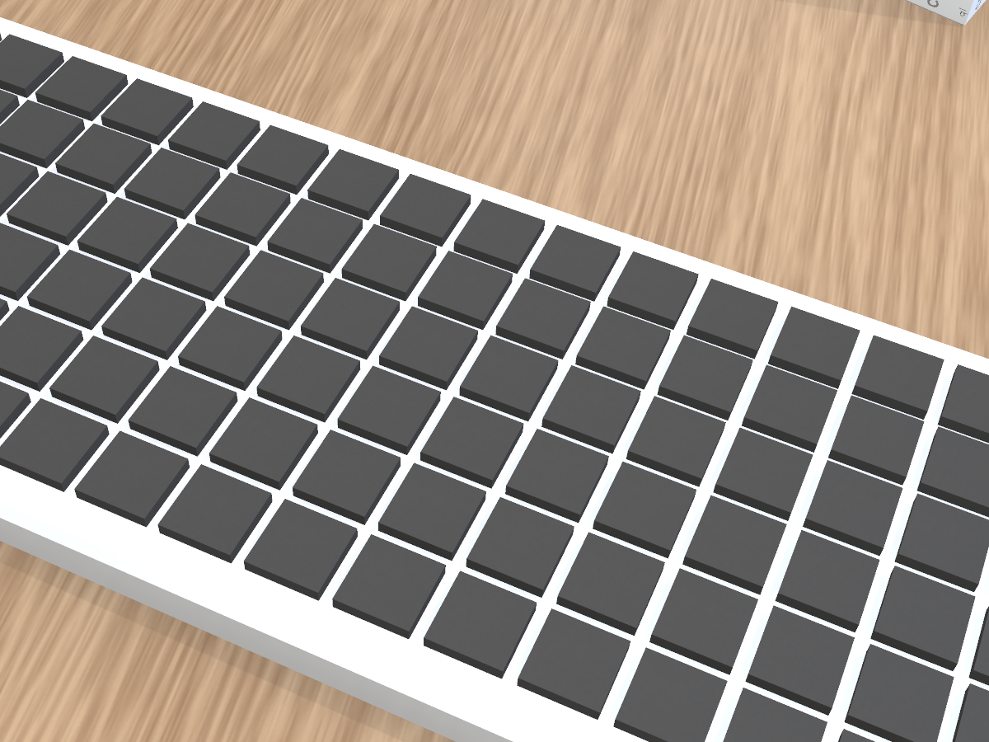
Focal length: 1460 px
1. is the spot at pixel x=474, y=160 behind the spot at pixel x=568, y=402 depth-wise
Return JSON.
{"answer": true}
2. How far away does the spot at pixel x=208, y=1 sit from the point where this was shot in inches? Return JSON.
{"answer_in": 16.3}
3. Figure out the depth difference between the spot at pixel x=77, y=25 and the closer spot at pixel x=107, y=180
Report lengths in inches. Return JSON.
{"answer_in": 2.5}
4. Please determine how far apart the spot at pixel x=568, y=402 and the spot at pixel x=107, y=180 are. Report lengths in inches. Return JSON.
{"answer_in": 4.8}
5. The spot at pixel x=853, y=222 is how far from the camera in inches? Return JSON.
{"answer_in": 14.6}
